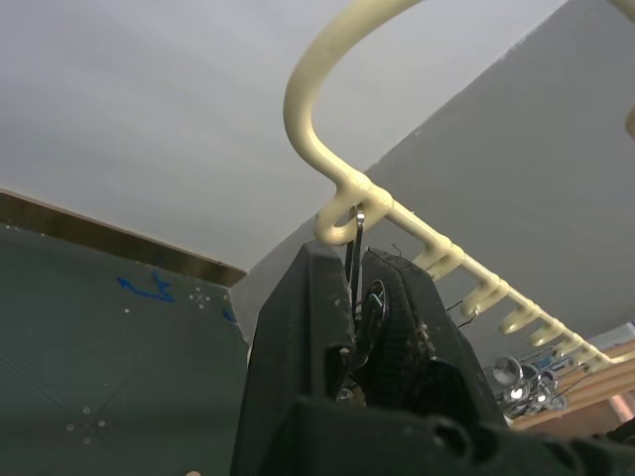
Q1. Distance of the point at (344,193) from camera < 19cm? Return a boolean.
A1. True

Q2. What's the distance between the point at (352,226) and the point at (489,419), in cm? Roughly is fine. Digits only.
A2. 6

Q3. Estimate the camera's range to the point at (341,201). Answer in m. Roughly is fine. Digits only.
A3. 0.10

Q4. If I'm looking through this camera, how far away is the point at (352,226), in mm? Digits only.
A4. 104

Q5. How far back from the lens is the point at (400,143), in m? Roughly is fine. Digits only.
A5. 0.88

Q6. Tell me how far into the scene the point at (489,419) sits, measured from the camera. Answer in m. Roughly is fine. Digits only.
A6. 0.06

